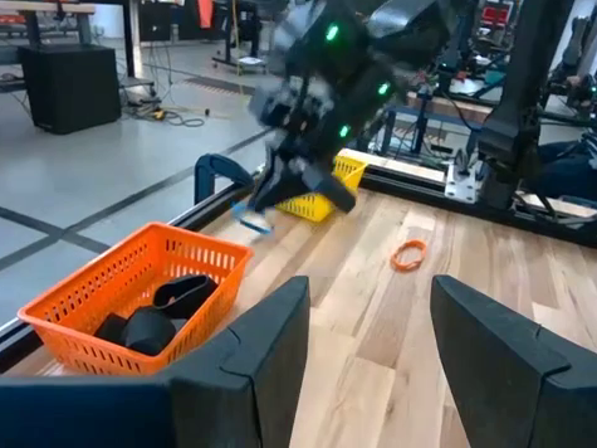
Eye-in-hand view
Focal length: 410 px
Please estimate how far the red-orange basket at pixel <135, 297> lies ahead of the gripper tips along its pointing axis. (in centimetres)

24 centimetres

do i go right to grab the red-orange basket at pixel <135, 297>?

no

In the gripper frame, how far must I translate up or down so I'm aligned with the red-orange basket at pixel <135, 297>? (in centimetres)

down 14 centimetres

